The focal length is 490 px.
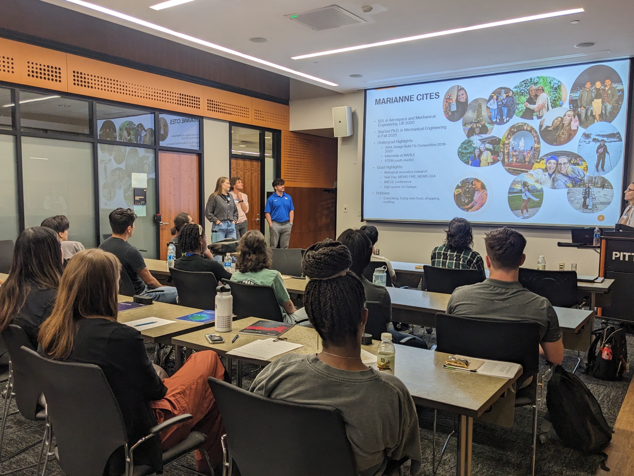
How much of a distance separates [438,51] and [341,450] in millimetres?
6146

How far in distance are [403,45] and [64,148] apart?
15.2ft

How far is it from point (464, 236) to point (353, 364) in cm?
289

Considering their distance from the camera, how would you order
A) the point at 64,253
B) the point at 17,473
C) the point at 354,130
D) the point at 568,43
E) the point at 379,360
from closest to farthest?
the point at 379,360 < the point at 17,473 < the point at 64,253 < the point at 568,43 < the point at 354,130

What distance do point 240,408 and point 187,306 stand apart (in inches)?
92.2

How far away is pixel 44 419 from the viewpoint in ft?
6.65

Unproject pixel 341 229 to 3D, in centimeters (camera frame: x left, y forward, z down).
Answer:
(-47, 926, -15)

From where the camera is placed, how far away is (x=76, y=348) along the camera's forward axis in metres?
1.68

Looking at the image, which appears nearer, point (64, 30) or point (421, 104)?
point (64, 30)

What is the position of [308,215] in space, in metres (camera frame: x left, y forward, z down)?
(0.18, 10.68, -0.47)

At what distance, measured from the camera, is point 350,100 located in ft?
29.5

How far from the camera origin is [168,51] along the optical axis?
7872 mm

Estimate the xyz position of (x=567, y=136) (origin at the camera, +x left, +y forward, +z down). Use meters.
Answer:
(-3.45, 6.82, -1.40)

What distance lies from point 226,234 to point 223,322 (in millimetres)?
5427

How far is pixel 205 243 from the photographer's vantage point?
4.16 metres

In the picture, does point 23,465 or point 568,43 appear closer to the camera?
point 23,465

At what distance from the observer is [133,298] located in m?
3.44

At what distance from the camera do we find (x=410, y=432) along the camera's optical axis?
4.58 ft

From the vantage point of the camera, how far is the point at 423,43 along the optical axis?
611cm

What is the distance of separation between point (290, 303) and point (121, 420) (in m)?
1.71

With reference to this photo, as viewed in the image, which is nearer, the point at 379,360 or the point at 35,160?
the point at 379,360

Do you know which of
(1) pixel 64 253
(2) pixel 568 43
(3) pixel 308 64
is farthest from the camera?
(3) pixel 308 64

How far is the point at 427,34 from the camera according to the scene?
18.9 feet
